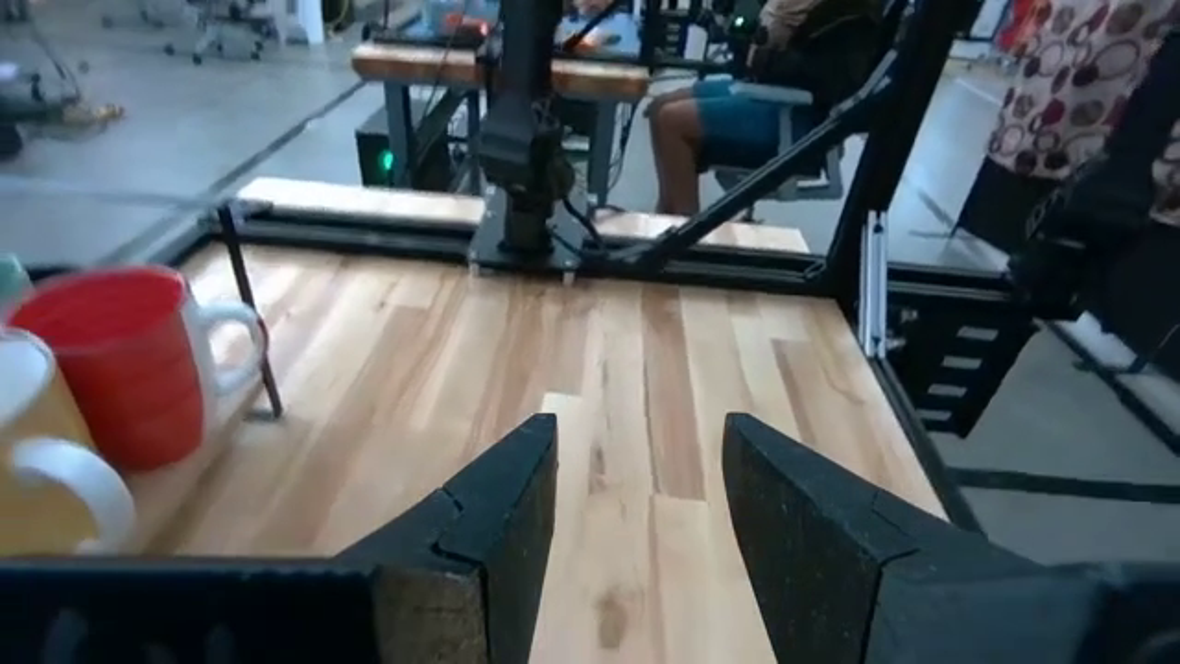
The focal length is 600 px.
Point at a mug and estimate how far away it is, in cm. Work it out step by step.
Location: (117, 316)
Edges: (99, 270), (210, 428)
Size in pixels = √((210 − 99)² + (428 − 270)²) = 193 px
Real size ≈ 11.6 cm
Depth = focal length × real size / size in pixels = 600 × 11.6 / 193 = 36.1 cm
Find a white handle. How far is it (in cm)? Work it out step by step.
Location: (50, 460)
Edges: (37, 439), (124, 544)
Size in pixels = √((124 − 37)² + (544 − 439)²) = 136 px
Real size ≈ 6.0 cm
Depth = focal length × real size / size in pixels = 600 × 6.0 / 136 = 26.5 cm
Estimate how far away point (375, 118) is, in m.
2.226
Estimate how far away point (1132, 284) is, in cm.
223.6
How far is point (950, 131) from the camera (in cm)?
429.7
